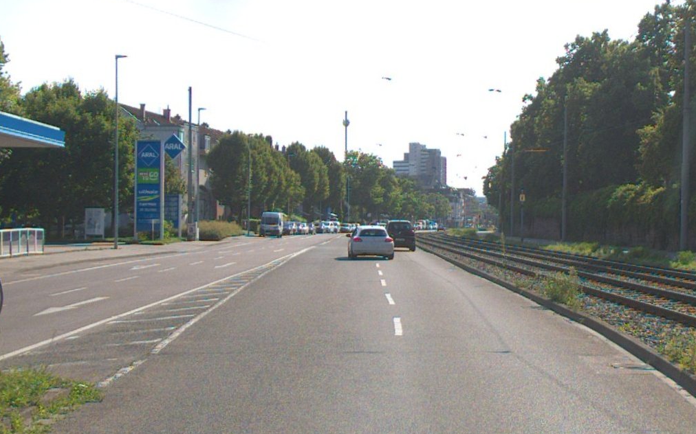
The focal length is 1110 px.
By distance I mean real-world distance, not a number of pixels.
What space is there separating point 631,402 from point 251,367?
4.17 metres

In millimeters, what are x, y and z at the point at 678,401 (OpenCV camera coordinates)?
(2908, 1553, 9585)

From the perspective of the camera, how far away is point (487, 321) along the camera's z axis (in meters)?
17.4

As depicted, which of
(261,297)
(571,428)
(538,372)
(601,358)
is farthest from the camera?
(261,297)

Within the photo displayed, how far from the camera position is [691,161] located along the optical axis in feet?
175

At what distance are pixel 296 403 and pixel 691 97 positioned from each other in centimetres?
4856

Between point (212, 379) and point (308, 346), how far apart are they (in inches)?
117

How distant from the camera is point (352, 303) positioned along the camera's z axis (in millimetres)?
20609

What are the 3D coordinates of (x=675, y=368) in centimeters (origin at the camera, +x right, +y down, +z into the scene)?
(350, 155, 1167)

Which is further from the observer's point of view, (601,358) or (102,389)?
(601,358)

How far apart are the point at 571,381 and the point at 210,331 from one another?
6.27m

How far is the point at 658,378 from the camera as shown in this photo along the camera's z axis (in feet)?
36.0

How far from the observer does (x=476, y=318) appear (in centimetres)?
1777

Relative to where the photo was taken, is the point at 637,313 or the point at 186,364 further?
the point at 637,313

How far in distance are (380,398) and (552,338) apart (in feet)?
18.5

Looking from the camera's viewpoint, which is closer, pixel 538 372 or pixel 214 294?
pixel 538 372

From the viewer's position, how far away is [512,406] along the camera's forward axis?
937 cm

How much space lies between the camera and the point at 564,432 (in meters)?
8.21

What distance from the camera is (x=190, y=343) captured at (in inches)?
557

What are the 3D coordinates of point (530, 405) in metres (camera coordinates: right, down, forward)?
(1.56, 1.54, 9.39)

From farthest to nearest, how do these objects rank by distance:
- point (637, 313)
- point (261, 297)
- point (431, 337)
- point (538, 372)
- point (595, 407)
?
point (261, 297) > point (637, 313) > point (431, 337) > point (538, 372) > point (595, 407)

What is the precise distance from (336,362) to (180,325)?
4.86 meters

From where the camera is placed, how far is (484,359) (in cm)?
1233
